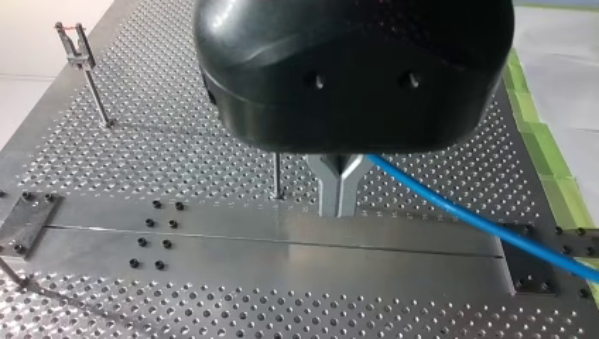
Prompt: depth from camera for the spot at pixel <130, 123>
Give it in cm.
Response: Approximately 68.2 cm.

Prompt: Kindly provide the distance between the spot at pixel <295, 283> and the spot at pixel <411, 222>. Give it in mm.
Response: Approximately 177 mm.

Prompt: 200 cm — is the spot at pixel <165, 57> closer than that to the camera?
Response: Yes.

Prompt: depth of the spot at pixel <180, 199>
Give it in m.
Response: Approximately 0.581 m.

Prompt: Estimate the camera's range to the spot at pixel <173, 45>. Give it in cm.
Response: Approximately 83.6 cm.

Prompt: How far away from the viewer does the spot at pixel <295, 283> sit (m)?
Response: Approximately 0.502 m.

